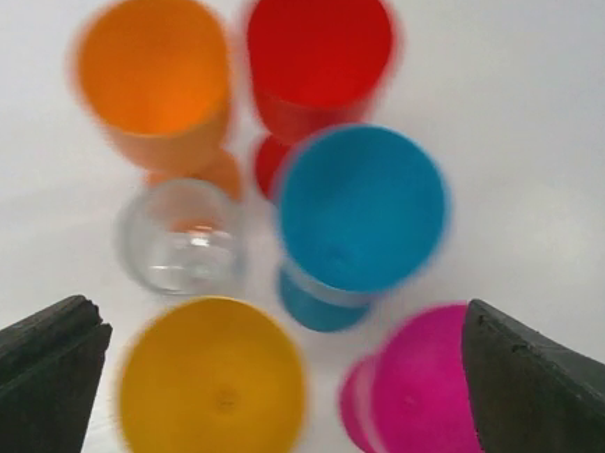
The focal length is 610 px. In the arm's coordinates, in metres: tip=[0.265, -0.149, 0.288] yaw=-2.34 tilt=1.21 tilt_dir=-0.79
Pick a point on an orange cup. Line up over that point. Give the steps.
Orange cup: at (152, 45)
Spot straight below the gripper: (280, 369)
Offset right in the image ≈ -0.075 m
Offset up in the image ≈ 0.179 m
Image right, in the arm's axes = (cos(yaw), sin(yaw)) = (cos(-2.34), sin(-2.34)) = (-0.696, -0.718)
Image up, in the arm's axes = (-sin(yaw), cos(yaw)) = (0.718, -0.696)
Move = offset right * image right + offset up * image up = -0.075 * (-0.696, -0.718) + 0.179 * (0.718, -0.696) = (0.181, -0.071) m
Goal = tip + move = (0.265, -0.149) + (0.181, -0.071) = (0.446, -0.220) m
Distance to move = sqrt(0.181^2 + (-0.071)^2) = 0.194 m
Lined up to begin with (within 0.02 m)? 0.194 >= 0.02, so no
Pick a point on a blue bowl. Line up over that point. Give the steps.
Blue bowl: at (361, 190)
Spot straight below the gripper: (280, 369)
Offset right in the image ≈ 0.044 m
Offset up in the image ≈ 0.103 m
Image right, in the arm's axes = (cos(yaw), sin(yaw)) = (cos(-2.34), sin(-2.34)) = (-0.696, -0.718)
Image up, in the arm's axes = (-sin(yaw), cos(yaw)) = (0.718, -0.696)
Move = offset right * image right + offset up * image up = 0.044 * (-0.696, -0.718) + 0.103 * (0.718, -0.696) = (0.043, -0.103) m
Goal = tip + move = (0.265, -0.149) + (0.043, -0.103) = (0.308, -0.252) m
Distance to move = sqrt(0.043^2 + (-0.103)^2) = 0.112 m
Lined up to begin with (within 0.02 m)? 0.112 >= 0.02, so no
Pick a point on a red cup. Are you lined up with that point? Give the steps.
Red cup: at (321, 36)
Spot straight below the gripper: (280, 369)
Offset right in the image ≈ 0.020 m
Offset up in the image ≈ 0.184 m
Image right, in the arm's axes = (cos(yaw), sin(yaw)) = (cos(-2.34), sin(-2.34)) = (-0.696, -0.718)
Image up, in the arm's axes = (-sin(yaw), cos(yaw)) = (0.718, -0.696)
Move = offset right * image right + offset up * image up = 0.020 * (-0.696, -0.718) + 0.184 * (0.718, -0.696) = (0.118, -0.142) m
Goal = tip + move = (0.265, -0.149) + (0.118, -0.142) = (0.383, -0.291) m
Distance to move = sqrt(0.118^2 + (-0.142)^2) = 0.185 m
Lined up (within 0.02 m)? 0.185 >= 0.02, so no
